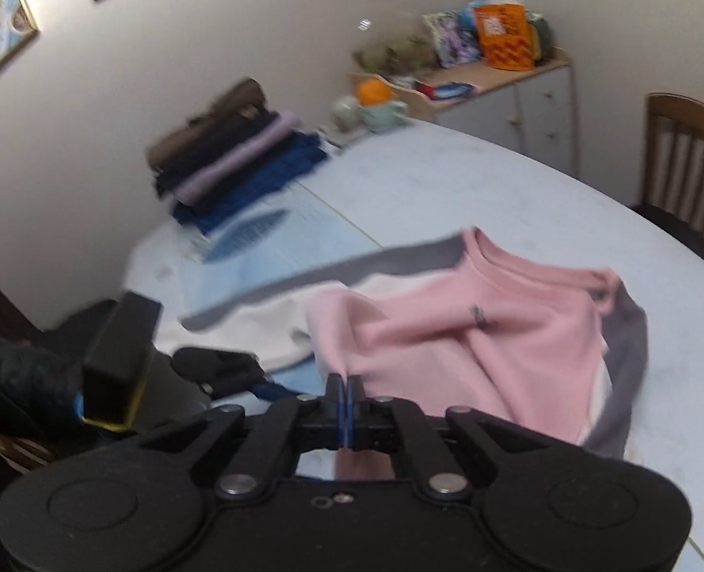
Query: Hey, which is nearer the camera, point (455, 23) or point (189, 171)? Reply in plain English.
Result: Of the two, point (455, 23) and point (189, 171), the one nearest the camera is point (189, 171).
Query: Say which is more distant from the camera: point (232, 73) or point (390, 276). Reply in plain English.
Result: Comparing point (390, 276) and point (232, 73), the more distant object is point (232, 73).
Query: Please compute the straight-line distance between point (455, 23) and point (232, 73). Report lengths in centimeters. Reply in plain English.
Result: Measured in 3D, the distance from point (455, 23) to point (232, 73) is 66.4 centimetres.
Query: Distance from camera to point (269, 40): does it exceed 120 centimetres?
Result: no
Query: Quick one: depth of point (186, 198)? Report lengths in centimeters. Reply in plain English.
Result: The distance between the lens and point (186, 198) is 61.5 centimetres.
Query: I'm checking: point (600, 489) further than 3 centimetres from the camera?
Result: yes
